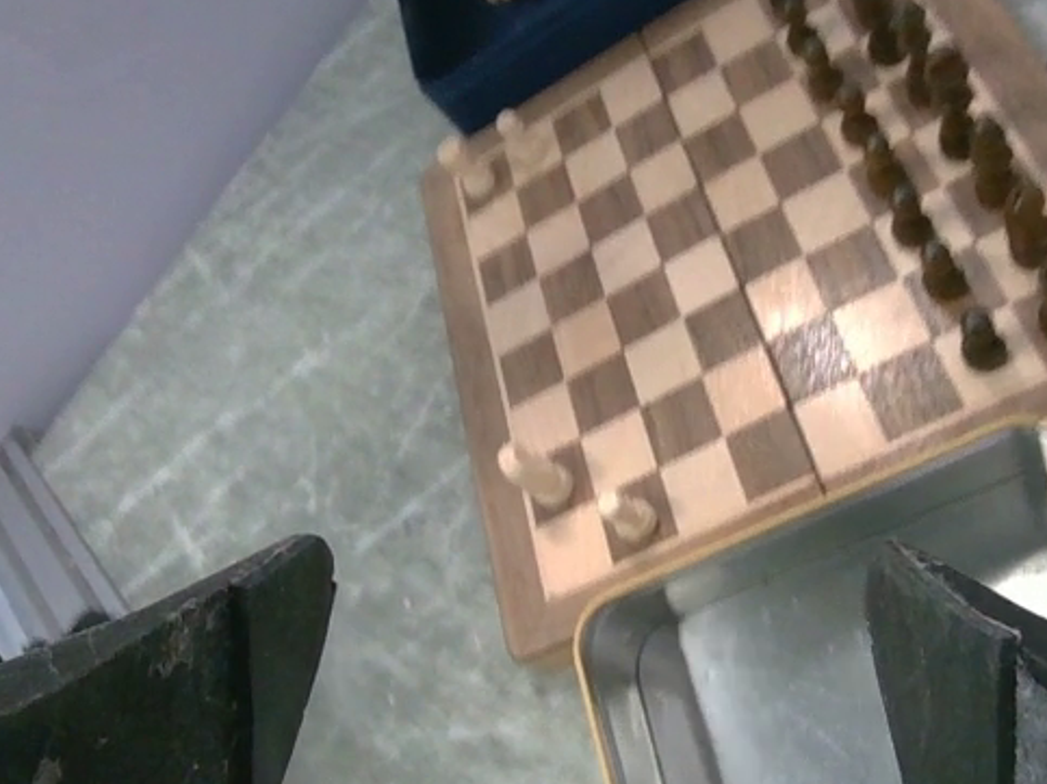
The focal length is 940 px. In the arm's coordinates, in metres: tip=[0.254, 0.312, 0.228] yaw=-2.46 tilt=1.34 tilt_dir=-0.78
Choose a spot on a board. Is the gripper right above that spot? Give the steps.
Board: pixel (707, 341)
Spot straight below the gripper: (893, 740)
Offset right in the picture ≈ -0.052 m
Offset up in the picture ≈ 0.160 m
Picture right, in the arm's axes = (cos(yaw), sin(yaw)) = (cos(-2.46), sin(-2.46)) = (-0.777, -0.630)
Picture up, in the arm's axes = (-sin(yaw), cos(yaw)) = (0.630, -0.777)
Move = offset right * picture right + offset up * picture up = -0.052 * (-0.777, -0.630) + 0.160 * (0.630, -0.777) = (0.141, -0.092) m
Target = tip + move = (0.254, 0.312) + (0.141, -0.092) = (0.395, 0.220) m
Length of the move = sqrt(0.141^2 + (-0.092)^2) = 0.168 m
Lined up (within 0.02 m)? 0.168 >= 0.02, so no
